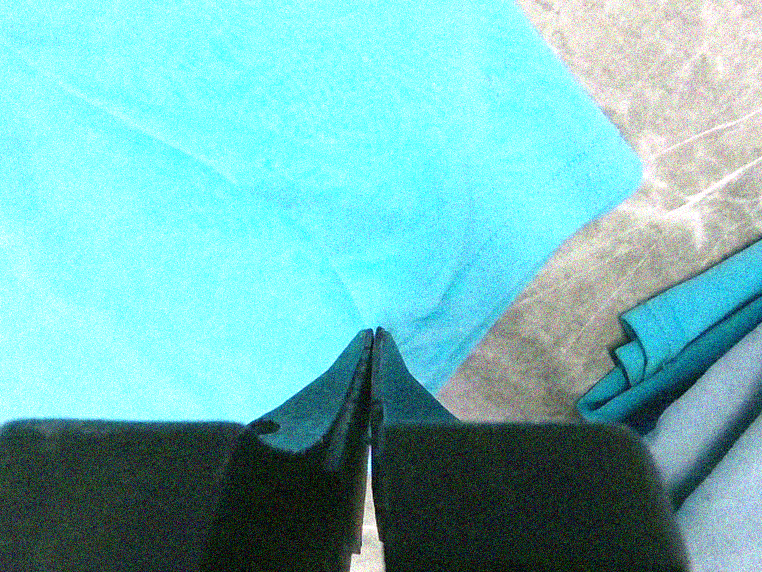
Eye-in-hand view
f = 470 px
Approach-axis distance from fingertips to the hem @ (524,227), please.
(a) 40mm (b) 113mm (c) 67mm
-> (a) 40mm
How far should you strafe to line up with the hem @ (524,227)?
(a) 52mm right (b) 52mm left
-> (a) 52mm right
